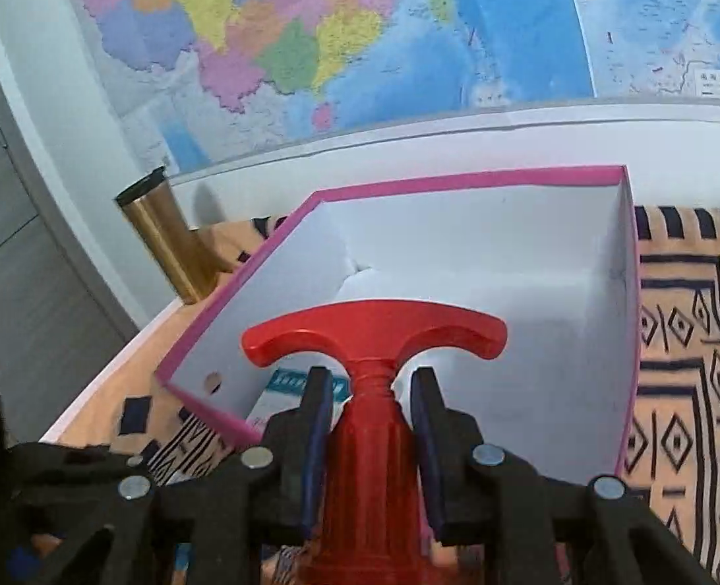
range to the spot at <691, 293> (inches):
9.8
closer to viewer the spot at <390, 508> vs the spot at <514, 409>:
spot at <390, 508>
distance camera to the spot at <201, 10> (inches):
15.0
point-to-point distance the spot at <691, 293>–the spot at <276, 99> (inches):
18.3
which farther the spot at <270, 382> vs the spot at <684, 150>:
spot at <270, 382>
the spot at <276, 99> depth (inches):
16.7
